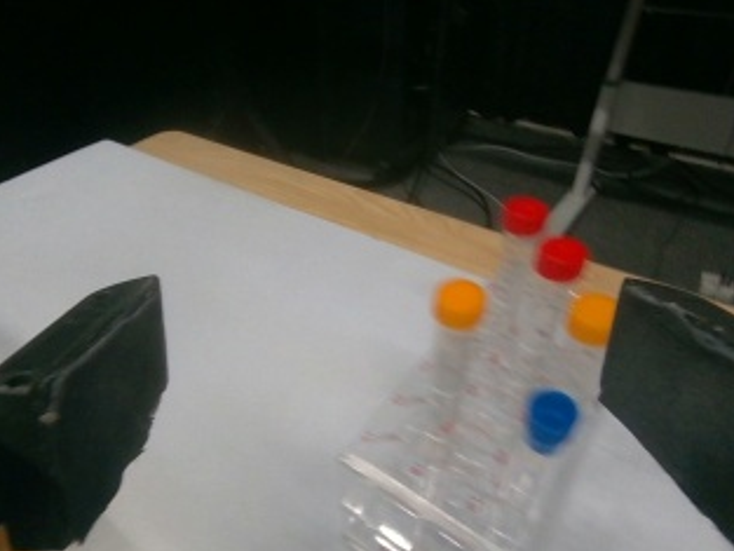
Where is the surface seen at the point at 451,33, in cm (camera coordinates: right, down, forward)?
(25.9, -74.8, 158.9)

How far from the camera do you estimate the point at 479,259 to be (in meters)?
0.465

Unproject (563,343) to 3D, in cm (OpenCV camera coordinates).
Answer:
(7.9, 2.7, 21.2)

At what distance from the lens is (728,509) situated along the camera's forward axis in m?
0.072

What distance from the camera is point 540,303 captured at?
237 mm

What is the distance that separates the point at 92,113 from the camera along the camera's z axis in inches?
44.16

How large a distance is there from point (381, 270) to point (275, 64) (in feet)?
4.454

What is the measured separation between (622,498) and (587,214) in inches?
61.09

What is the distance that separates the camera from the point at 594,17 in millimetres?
1860

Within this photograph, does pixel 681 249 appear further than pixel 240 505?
Yes

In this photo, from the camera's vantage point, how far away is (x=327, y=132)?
166.5cm

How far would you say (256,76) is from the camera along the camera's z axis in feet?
5.294

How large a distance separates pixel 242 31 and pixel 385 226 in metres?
1.312

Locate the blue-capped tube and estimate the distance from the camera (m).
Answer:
(549, 420), 0.170 m

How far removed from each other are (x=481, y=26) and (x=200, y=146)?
1.740m

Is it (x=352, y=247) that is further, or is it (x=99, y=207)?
(x=99, y=207)

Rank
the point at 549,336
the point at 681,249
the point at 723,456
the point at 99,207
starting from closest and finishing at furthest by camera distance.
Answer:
the point at 723,456 → the point at 549,336 → the point at 99,207 → the point at 681,249

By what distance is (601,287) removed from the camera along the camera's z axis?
1.434 feet
